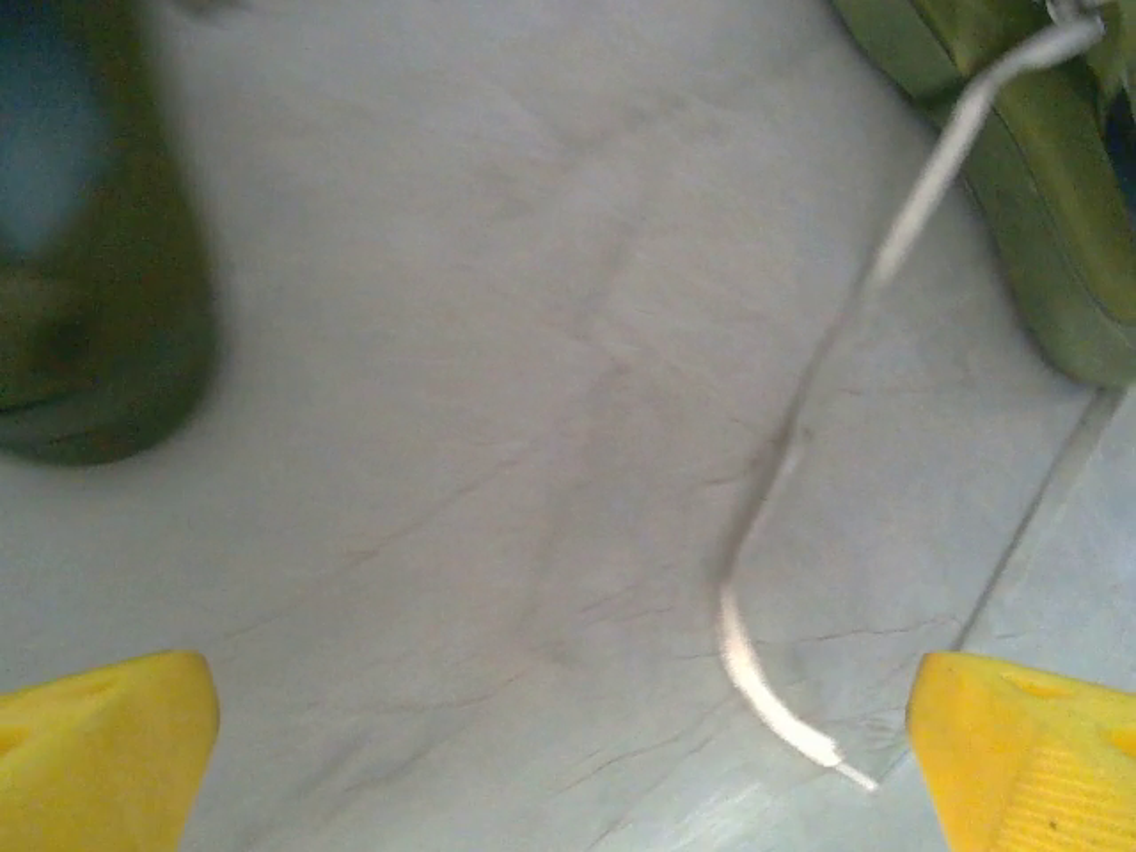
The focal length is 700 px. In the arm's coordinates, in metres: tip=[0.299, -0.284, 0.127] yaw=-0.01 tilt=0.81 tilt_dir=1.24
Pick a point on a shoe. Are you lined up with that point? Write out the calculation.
Shoe: pixel (1051, 160)
Spot straight below the gripper: (443, 669)
Gap right in the image ≈ 0.198 m
Gap up in the image ≈ 0.167 m
Image right, in the arm's axes = (cos(yaw), sin(yaw)) = (cos(-0.01), sin(-0.01)) = (1.000, -0.010)
Image up, in the arm's axes = (-sin(yaw), cos(yaw)) = (0.010, 1.000)
Move = gap right * image right + gap up * image up = 0.198 * (1.000, -0.010) + 0.167 * (0.010, 1.000) = (0.200, 0.165) m
Target = tip + move = (0.299, -0.284) + (0.200, 0.165) = (0.499, -0.119) m
Distance to move = sqrt(0.200^2 + 0.165^2) = 0.259 m
Lined up (within 0.02 m)? 0.259 >= 0.02, so no
